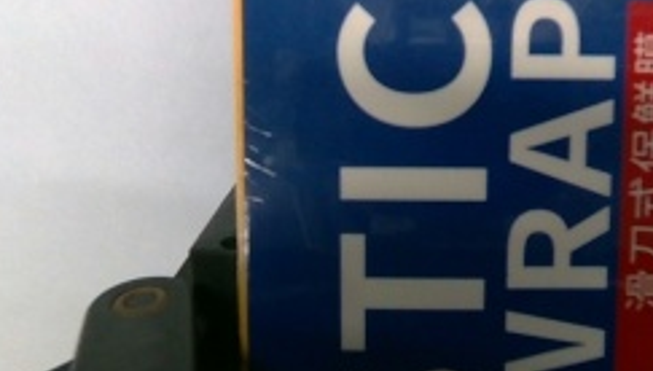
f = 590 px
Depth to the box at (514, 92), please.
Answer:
62 mm
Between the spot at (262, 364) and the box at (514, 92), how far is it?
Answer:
43 mm
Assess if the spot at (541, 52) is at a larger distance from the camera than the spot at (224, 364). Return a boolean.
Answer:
false
